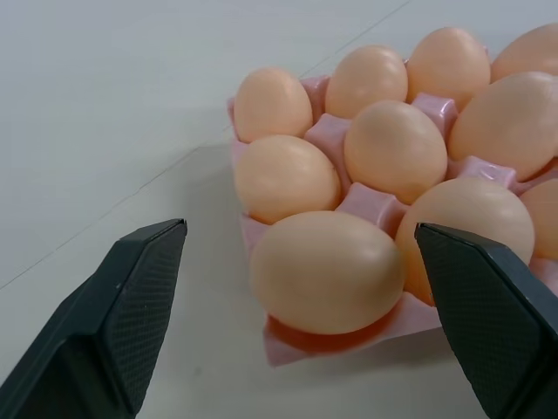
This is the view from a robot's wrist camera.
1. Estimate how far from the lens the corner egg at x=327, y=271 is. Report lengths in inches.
Estimated at 3.7 inches.
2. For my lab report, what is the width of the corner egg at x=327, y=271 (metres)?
Something like 0.046 metres.
